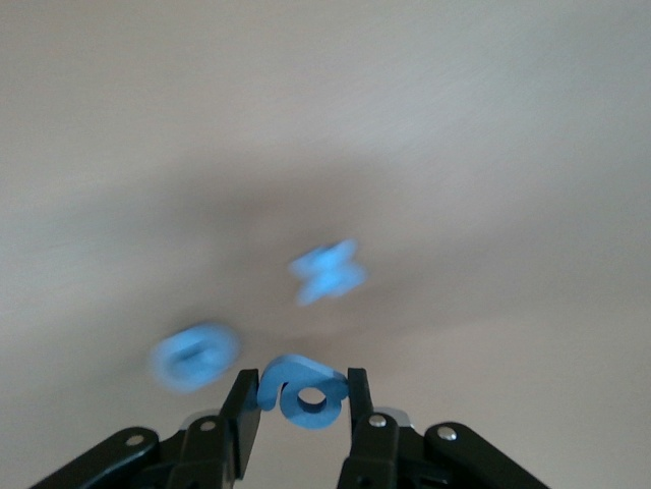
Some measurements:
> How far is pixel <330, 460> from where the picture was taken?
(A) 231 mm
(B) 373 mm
A
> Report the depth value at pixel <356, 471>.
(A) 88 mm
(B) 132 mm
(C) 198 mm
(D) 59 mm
A
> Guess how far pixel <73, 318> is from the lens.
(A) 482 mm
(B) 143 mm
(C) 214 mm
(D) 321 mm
C
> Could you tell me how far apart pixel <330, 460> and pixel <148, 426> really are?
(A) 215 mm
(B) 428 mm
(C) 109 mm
C
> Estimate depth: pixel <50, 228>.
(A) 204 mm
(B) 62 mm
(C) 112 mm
A
